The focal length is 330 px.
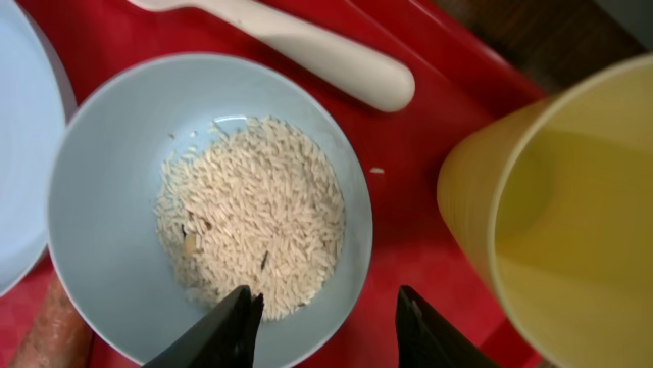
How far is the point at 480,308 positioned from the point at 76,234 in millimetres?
178

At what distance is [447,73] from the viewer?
147 mm

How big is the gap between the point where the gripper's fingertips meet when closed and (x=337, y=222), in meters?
0.046

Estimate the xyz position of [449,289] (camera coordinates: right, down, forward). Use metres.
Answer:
(0.059, 0.051, 0.160)

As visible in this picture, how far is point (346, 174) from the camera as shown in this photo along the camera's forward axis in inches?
4.95

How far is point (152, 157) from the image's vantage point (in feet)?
0.469

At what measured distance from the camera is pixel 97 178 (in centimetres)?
12.8

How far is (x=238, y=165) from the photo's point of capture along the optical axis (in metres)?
0.144

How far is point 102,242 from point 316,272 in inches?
3.44

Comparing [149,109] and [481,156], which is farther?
[149,109]

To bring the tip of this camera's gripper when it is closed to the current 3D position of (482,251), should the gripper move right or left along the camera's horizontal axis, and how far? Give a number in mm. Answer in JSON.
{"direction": "right", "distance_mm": 36}

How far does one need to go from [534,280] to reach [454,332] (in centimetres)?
6.8

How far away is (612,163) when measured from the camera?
0.110 metres

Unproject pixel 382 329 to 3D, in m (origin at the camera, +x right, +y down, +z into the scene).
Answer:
(0.028, 0.073, 0.166)

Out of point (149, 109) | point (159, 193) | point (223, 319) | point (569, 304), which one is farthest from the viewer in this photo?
point (159, 193)

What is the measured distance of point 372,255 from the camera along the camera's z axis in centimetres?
16.2

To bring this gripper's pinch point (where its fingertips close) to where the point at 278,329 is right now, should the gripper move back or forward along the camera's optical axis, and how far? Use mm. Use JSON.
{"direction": "forward", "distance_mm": 42}

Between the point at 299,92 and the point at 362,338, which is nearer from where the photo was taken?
the point at 299,92

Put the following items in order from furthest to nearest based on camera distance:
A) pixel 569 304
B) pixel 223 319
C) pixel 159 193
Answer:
pixel 159 193, pixel 569 304, pixel 223 319

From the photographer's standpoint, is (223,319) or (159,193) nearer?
(223,319)

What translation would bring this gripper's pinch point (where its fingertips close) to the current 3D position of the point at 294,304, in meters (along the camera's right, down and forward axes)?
(-0.013, 0.017, 0.046)

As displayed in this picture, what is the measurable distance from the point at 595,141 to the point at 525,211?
0.133 ft

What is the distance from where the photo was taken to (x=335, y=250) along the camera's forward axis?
137mm

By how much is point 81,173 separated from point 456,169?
0.449ft

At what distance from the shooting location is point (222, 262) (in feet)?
0.478

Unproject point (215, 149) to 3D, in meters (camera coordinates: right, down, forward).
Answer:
(-0.049, -0.015, 0.145)

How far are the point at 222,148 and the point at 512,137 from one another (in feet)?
0.368
